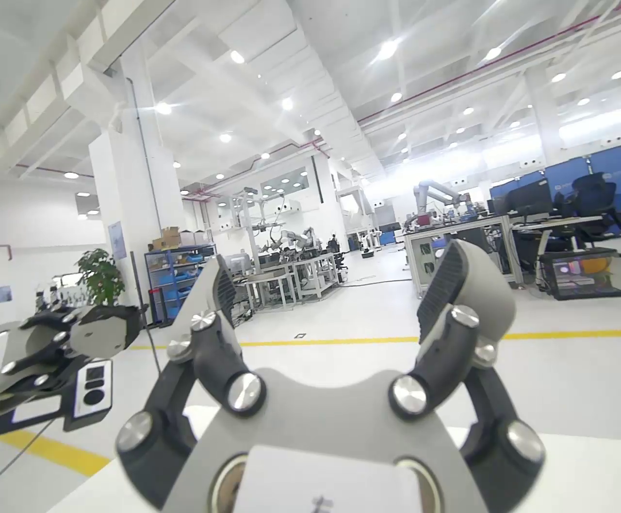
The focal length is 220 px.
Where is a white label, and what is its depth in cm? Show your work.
Pixel: (281, 480)
Endpoints: (242, 479), (417, 479)
Span in pixels = 417 - 242 = 175 px
Real span ≈ 3.4 cm
Depth = focal length · real span / span in pixels = 220 · 3.4 / 175 = 4.3 cm
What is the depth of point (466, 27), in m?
3.719
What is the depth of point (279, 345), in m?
2.471
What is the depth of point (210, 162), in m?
5.948
